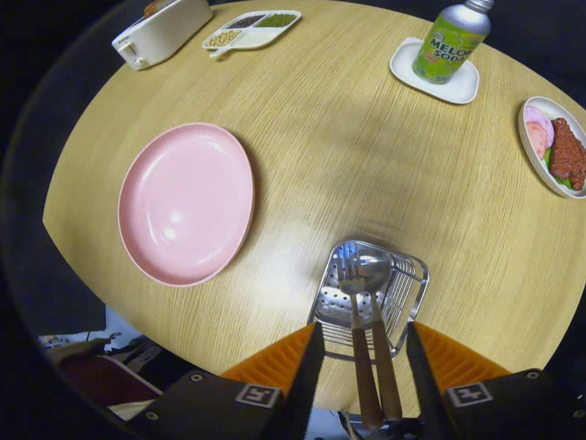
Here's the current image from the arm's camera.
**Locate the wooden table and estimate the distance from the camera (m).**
(330, 147), 0.283m

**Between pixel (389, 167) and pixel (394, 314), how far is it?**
It's about 0.197m.

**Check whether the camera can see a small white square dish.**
yes

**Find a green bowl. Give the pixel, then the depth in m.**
I can't tell, because I don't see any green bowl.

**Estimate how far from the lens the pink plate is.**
The pink plate sits about 0.300m away.

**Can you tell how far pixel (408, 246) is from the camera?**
Depth: 0.258m.

